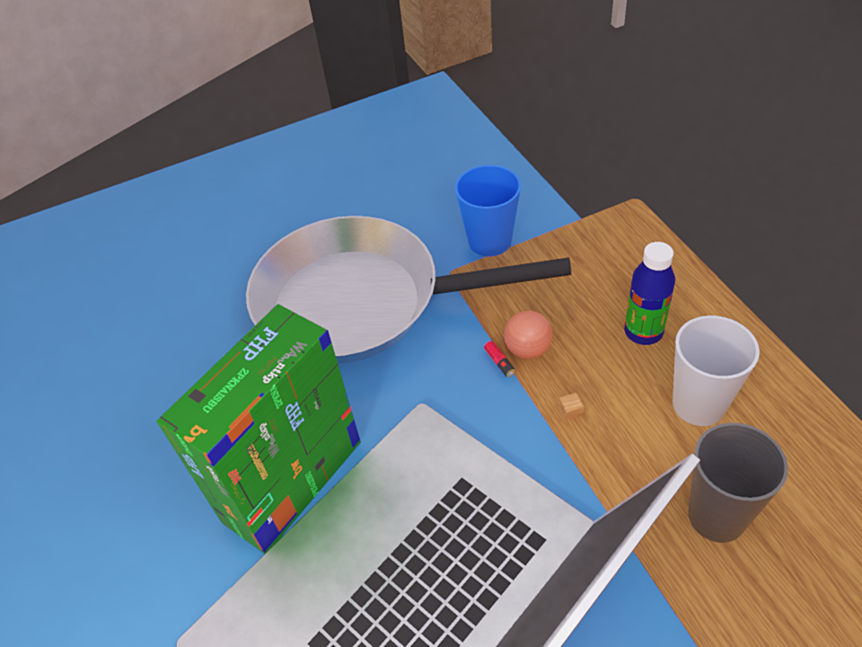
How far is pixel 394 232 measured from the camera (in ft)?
3.453

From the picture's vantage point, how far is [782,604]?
735mm

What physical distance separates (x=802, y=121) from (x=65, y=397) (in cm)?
241.8

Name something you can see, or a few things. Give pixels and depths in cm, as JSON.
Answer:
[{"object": "bottle", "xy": [650, 296], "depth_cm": 87.6}]

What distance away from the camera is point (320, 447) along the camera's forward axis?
81.4 centimetres

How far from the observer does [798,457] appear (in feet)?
2.722

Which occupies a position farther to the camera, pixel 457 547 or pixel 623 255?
pixel 623 255

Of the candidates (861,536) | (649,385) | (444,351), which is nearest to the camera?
(861,536)

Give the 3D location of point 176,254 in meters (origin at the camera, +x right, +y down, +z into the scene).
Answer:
(-0.361, -0.097, 1.115)

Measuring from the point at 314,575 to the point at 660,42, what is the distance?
268.6cm

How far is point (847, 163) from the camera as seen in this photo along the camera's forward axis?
2.414 meters

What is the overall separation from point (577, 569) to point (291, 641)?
0.286 m

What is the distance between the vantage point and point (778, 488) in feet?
2.264

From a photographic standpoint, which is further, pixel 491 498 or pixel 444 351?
pixel 444 351

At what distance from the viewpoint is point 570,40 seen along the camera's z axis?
117.56 inches

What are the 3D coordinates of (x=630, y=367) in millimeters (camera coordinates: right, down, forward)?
(234, 52, 922)

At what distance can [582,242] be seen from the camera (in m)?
1.061

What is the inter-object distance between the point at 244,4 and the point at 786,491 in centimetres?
277.3
